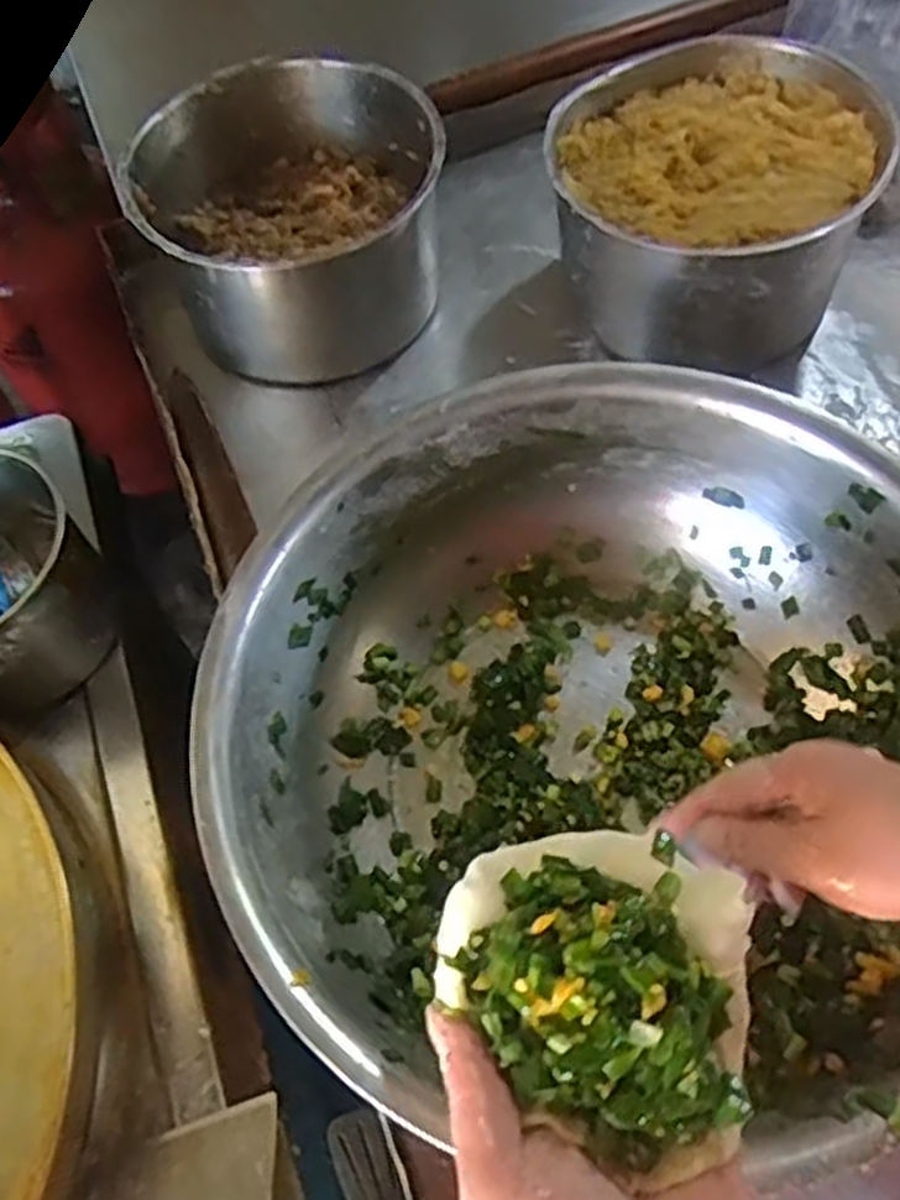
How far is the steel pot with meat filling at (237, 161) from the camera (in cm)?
69.2
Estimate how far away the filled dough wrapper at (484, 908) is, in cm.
31.4
